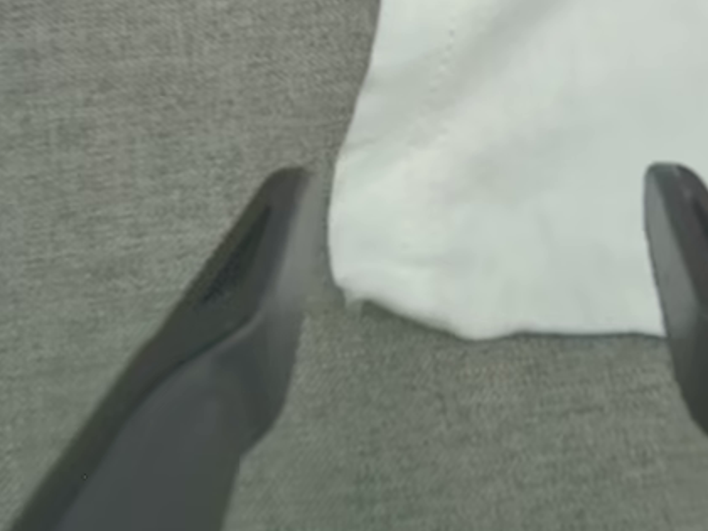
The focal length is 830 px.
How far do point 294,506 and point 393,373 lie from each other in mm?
25

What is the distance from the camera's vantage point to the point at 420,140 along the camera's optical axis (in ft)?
0.443

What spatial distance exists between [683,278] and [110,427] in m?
0.059

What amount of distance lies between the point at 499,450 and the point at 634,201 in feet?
0.151

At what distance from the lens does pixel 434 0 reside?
0.134m

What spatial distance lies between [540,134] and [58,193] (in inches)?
3.16

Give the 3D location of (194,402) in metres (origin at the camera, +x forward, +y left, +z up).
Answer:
(0.076, 0.014, -0.012)

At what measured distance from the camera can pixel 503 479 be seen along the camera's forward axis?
0.440ft

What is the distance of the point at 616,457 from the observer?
0.439 feet

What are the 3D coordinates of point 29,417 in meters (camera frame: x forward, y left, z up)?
(0.137, 0.049, -0.023)

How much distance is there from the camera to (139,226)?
0.140m

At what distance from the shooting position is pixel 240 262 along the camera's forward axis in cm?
8.9

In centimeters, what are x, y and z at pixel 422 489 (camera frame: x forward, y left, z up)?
(13.5, -1.1, -3.4)

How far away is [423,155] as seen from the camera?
5.31 inches

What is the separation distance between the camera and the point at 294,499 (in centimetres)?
13.5

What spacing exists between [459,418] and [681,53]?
0.073 metres

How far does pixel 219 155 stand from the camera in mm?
141

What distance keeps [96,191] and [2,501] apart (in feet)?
0.160
